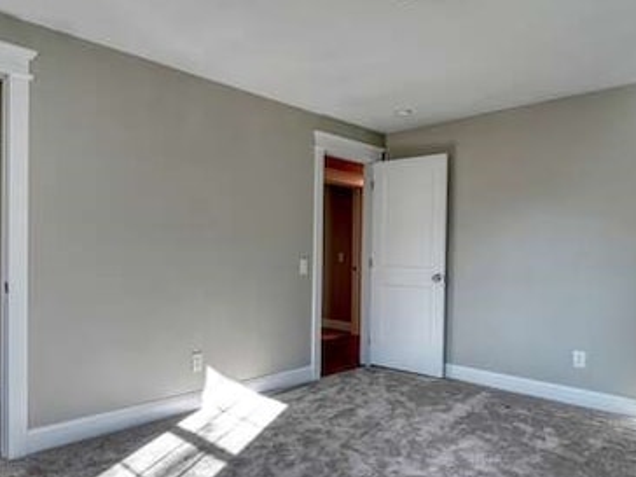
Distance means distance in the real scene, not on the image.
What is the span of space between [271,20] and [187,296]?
183 centimetres

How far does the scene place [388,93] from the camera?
12.5 feet

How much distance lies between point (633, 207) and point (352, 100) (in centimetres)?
217

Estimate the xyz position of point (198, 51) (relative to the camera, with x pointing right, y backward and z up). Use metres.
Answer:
(-0.73, -3.05, 1.13)

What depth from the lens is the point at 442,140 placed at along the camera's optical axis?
462 cm

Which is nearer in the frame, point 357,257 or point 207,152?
point 207,152

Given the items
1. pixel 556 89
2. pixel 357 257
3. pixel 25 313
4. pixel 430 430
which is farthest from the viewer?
pixel 357 257

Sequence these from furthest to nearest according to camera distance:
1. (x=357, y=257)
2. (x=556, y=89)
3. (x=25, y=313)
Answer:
(x=357, y=257)
(x=556, y=89)
(x=25, y=313)

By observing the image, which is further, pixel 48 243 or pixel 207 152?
pixel 207 152

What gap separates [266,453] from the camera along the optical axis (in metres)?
2.70

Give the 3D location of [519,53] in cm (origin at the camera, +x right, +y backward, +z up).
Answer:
(121, -307, 110)

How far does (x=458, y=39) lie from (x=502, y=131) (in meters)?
1.57

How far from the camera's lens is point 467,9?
8.29 feet

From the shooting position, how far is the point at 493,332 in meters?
4.20

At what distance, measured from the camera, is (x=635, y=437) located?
10.1 ft

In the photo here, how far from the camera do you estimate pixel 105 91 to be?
2978 mm

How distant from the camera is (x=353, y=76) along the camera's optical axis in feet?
11.3

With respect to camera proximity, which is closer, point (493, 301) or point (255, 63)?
point (255, 63)

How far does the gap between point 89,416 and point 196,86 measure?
7.37 feet

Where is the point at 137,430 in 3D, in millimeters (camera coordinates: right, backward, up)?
(-1121, -2983, -1192)

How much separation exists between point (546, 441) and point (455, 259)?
1822 millimetres

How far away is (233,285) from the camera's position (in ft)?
12.1

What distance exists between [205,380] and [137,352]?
593mm
